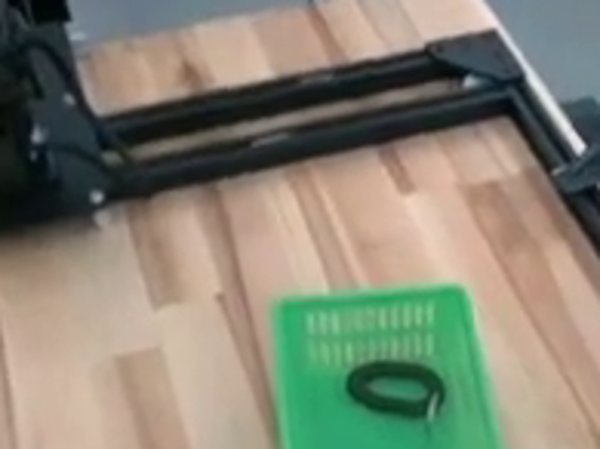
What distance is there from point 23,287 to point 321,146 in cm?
23.0

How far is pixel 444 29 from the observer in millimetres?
841

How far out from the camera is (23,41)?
0.627 meters

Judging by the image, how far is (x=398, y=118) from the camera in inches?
29.69

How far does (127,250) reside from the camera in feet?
2.271

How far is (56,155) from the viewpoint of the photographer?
0.708 meters

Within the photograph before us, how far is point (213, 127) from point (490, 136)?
0.207 metres

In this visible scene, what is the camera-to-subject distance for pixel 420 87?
79.0cm

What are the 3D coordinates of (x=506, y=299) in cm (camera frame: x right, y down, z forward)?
(13.6, 4.9, 64.4)

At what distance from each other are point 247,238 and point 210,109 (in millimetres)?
119

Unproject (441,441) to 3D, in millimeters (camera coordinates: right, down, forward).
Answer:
(83, 127, 570)

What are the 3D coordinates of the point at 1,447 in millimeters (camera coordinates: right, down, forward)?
(-172, 131, 589)

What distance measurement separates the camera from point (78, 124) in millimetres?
714

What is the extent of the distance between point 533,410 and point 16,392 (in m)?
0.312

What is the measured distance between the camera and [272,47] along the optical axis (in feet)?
2.748

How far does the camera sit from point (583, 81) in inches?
84.93

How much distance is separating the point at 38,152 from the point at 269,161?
0.157 metres
